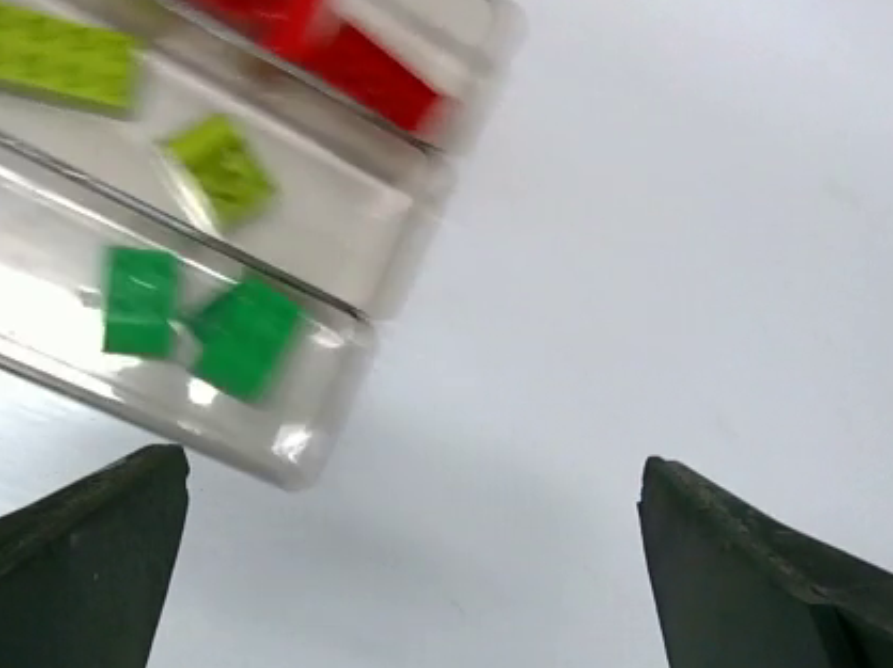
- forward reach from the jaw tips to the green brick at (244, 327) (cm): 15.7
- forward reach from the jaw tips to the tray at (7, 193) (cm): 20.7
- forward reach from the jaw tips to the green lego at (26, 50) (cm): 23.9
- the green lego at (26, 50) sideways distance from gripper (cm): left 16.8
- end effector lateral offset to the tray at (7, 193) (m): left 0.184
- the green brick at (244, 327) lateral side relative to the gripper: left
